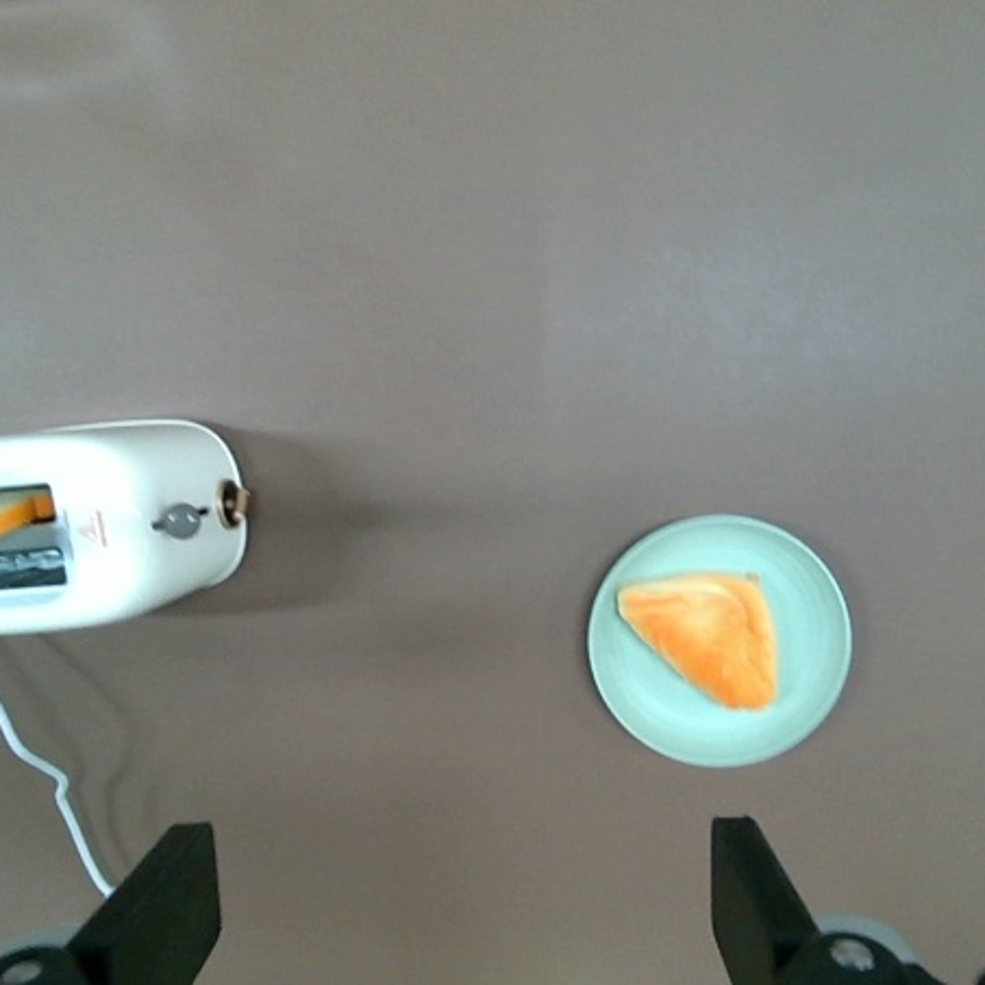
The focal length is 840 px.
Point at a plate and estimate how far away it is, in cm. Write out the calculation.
Pixel: (649, 696)
Edge pixels: (588, 641), (851, 641)
Span in pixels = 851 - 588 = 263 px
True span ≈ 20.3 cm
Distance = focal length * true span / span in pixels = 840 * 20.3 / 263 = 64.8 cm
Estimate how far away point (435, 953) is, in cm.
73.3
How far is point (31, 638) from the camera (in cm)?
72.3
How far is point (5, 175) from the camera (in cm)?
66.3
